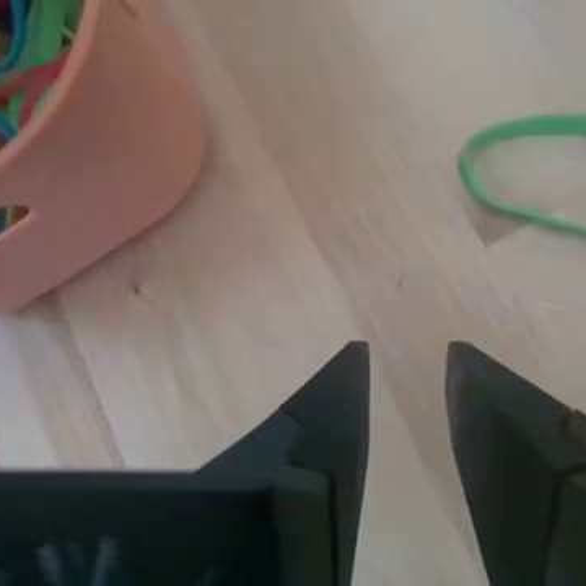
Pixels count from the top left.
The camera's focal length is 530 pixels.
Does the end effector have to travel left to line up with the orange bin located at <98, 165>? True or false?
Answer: True.
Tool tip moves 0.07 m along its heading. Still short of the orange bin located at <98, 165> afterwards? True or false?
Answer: False.
